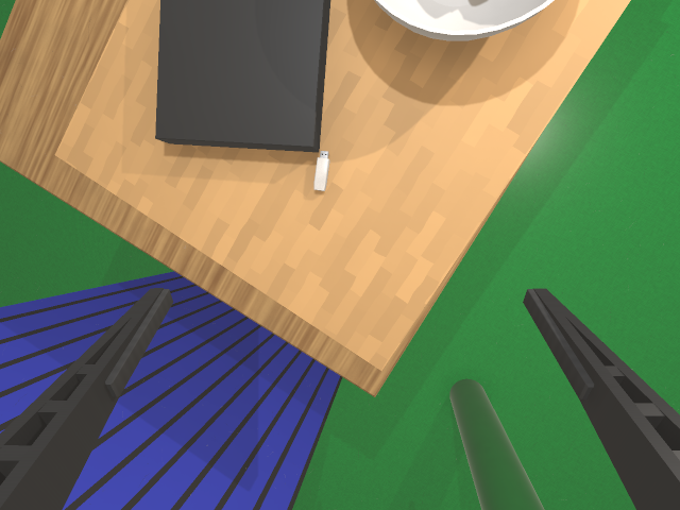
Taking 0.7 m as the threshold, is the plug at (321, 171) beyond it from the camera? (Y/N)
N

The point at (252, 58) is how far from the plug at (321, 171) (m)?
A straight line from the plug at (321, 171) to the point at (252, 58) would be 0.115 m long.

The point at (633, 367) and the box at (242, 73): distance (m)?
The distance of the point at (633, 367) from the box at (242, 73) is about 1.090 m.

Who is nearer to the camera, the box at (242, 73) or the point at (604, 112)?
Between the box at (242, 73) and the point at (604, 112), the one that comes first in depth is the box at (242, 73).

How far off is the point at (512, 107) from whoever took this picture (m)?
The z-distance from the camera to the point at (512, 107) is 0.340 m.

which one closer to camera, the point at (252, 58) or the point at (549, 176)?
Between the point at (549, 176) and the point at (252, 58), the nearer to the camera turns out to be the point at (252, 58).

